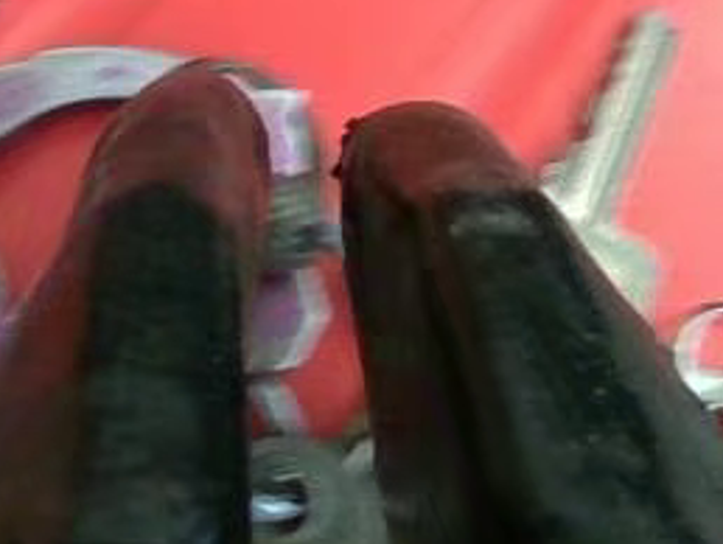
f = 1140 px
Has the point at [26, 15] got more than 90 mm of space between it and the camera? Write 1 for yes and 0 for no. 1
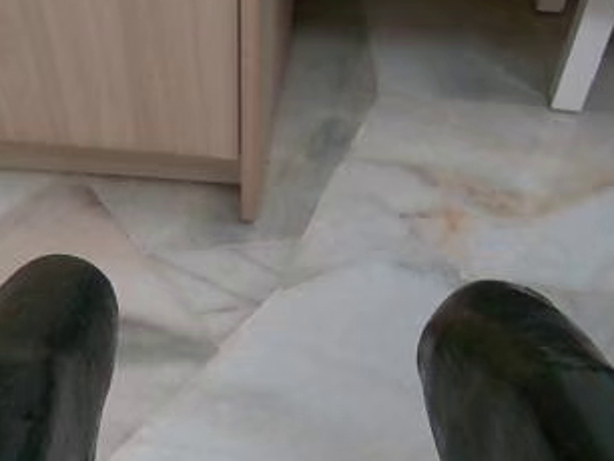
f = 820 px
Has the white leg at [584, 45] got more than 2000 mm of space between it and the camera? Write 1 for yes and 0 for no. 0
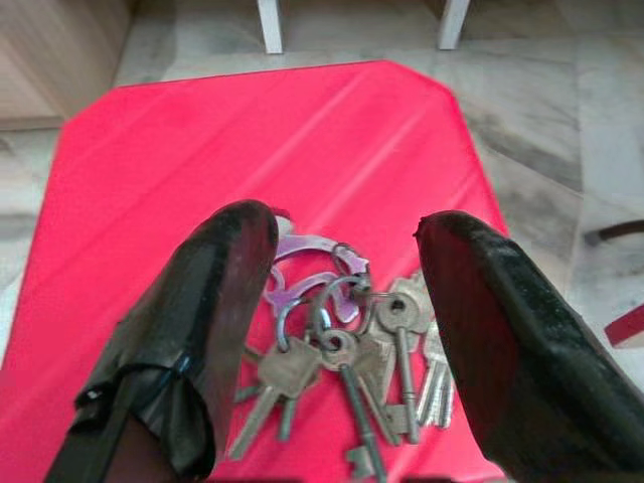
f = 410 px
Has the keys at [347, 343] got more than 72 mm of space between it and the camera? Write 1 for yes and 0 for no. 1
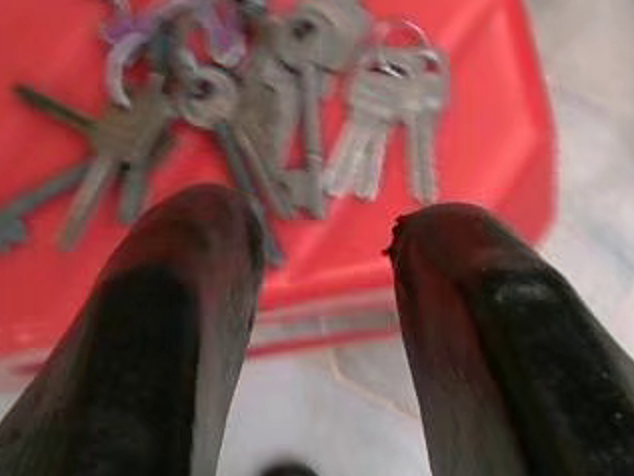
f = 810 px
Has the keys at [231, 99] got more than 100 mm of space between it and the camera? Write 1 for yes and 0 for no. 1
